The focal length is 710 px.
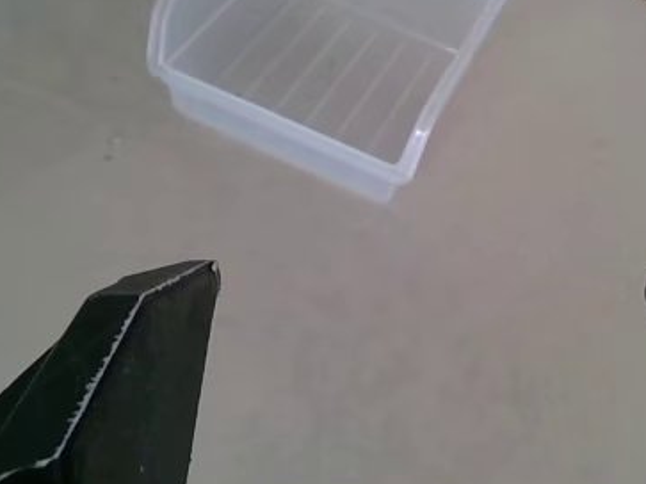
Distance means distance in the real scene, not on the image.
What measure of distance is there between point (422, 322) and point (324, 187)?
6.8 centimetres

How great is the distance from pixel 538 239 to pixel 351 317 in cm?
8.1

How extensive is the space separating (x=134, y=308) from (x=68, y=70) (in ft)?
0.80

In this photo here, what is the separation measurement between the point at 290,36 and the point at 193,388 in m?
0.26

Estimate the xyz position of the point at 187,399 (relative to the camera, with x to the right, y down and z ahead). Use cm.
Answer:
(-1.7, 2.0, 9.2)

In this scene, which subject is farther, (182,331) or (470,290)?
(470,290)

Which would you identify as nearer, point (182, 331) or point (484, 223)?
point (182, 331)

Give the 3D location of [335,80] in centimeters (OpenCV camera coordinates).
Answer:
(0.6, -7.1, 30.9)

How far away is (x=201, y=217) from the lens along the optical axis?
0.26 m

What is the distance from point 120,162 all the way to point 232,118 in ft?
0.15

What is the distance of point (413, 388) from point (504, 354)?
3.5cm

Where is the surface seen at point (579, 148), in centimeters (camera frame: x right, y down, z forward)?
(11.1, -4.0, 29.3)

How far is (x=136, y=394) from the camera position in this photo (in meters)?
0.07

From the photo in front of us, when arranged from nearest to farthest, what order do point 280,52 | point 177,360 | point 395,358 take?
point 177,360 < point 395,358 < point 280,52

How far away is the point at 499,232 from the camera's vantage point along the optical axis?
267 mm

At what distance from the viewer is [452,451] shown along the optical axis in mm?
217

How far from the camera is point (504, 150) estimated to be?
29.1 centimetres

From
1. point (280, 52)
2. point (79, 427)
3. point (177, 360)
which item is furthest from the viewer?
point (280, 52)

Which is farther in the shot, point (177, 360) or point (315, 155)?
point (315, 155)

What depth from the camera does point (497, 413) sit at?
0.23 m

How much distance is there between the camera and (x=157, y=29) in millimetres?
254

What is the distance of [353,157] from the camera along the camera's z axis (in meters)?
0.25

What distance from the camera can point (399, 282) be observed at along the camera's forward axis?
0.25 m
